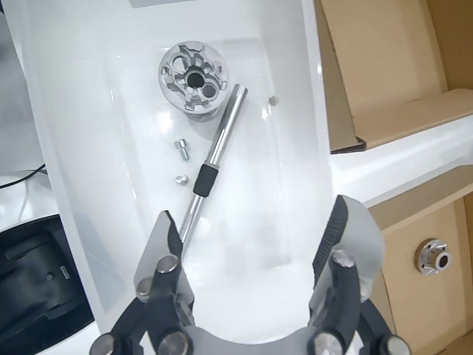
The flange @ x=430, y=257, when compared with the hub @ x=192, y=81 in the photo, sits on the right.
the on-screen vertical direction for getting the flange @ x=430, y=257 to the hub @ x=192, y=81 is up
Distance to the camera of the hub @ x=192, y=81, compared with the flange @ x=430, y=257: closer.
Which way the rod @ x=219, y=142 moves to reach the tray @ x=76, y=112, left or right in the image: left.
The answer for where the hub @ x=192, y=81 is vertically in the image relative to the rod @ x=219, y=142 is up.
